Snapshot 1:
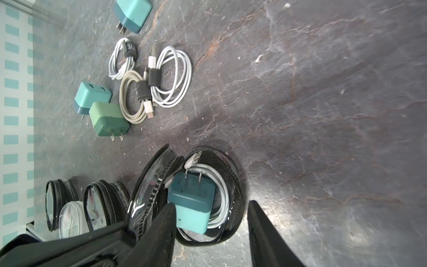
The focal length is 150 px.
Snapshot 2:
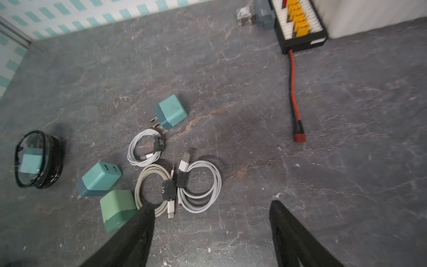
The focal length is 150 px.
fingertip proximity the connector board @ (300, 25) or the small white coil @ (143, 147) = small white coil
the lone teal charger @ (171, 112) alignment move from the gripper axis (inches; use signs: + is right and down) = [-2.6, 0.0]
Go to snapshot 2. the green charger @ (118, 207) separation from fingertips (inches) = 7.0
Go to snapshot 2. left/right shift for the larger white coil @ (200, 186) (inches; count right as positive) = -0.6
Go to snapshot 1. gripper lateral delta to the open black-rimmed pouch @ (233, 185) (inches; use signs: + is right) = 0.9
